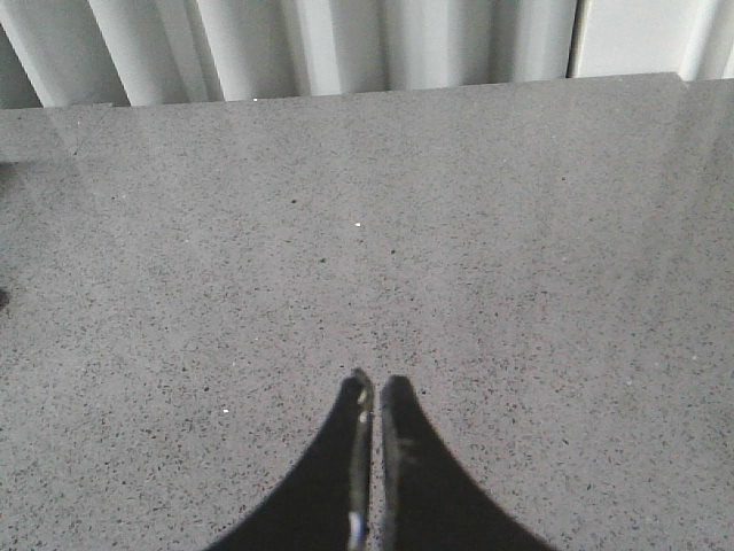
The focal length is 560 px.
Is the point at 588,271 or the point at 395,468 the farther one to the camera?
the point at 588,271

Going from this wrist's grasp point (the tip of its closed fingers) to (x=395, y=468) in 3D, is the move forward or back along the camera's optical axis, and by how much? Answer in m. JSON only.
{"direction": "back", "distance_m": 0.037}

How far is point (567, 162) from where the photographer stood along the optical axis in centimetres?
54.3

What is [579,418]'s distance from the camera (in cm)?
34.9

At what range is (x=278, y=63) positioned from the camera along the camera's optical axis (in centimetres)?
69.8

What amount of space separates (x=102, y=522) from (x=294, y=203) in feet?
0.999

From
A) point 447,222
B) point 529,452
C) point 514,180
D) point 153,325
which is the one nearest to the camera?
point 529,452

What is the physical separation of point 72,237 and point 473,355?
1.260 ft

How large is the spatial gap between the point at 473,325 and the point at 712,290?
17.7cm

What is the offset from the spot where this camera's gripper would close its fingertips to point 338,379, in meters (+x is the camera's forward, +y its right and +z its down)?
(0.269, -0.023, 0.048)

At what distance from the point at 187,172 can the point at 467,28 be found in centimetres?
34.9

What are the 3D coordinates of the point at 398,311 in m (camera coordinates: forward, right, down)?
(0.425, 0.021, 0.037)

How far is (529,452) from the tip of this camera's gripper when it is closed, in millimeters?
251

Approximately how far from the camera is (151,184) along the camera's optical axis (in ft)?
1.903

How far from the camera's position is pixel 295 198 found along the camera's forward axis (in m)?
0.542

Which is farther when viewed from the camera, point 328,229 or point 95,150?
point 95,150

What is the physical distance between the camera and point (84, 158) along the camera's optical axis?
2.057 feet

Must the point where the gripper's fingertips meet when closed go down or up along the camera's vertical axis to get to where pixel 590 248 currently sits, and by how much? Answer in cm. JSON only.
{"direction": "up", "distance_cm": 4.4}

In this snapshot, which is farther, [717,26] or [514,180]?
[717,26]

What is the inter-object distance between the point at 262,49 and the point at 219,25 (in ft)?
0.178

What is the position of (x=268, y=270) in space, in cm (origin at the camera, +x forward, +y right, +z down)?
(47.1, -8.6, 0.6)

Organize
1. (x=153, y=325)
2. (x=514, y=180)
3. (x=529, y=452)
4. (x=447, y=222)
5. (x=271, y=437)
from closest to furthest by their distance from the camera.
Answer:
1. (x=529, y=452)
2. (x=271, y=437)
3. (x=153, y=325)
4. (x=447, y=222)
5. (x=514, y=180)

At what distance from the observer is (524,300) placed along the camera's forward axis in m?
0.422

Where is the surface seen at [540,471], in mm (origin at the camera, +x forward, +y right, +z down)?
(327, 98, 120)

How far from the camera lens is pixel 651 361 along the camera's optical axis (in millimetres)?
374

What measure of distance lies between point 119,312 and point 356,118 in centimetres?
33.4

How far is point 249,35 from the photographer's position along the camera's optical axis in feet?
2.192
